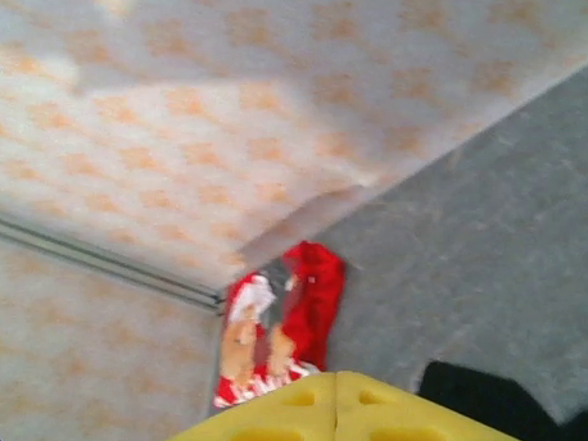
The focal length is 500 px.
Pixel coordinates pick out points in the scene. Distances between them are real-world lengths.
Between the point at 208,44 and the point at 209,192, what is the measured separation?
10.81 inches

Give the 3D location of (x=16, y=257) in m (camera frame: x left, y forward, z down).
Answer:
(0.462, 0.877, 0.061)

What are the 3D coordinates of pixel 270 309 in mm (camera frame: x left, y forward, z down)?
(33, 739, 129)

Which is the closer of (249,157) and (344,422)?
(344,422)

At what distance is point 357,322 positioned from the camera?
0.641m

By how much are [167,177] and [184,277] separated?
0.308 meters

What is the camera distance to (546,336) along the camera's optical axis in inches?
16.85

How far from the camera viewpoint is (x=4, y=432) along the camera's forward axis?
764 millimetres

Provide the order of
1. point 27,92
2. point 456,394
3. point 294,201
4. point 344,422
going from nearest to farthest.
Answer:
point 344,422 < point 456,394 < point 27,92 < point 294,201

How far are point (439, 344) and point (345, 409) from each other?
0.480m

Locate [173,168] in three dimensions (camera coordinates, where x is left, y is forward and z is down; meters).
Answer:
(0.174, 0.749, -0.076)

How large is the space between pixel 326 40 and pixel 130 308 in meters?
0.644

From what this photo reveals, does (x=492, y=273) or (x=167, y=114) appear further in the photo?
(x=167, y=114)

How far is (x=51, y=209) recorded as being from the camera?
85.4 cm

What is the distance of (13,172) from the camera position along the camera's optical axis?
2.560 ft

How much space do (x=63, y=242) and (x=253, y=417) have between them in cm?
92.3

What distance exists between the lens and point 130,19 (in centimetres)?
54.8

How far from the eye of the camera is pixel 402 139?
2.165 feet

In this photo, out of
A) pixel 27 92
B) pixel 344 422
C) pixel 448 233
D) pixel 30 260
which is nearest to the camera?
pixel 344 422

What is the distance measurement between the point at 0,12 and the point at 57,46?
0.060 metres

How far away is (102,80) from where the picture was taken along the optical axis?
0.621 metres

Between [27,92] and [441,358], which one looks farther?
[27,92]

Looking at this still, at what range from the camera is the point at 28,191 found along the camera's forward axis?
81.8 cm
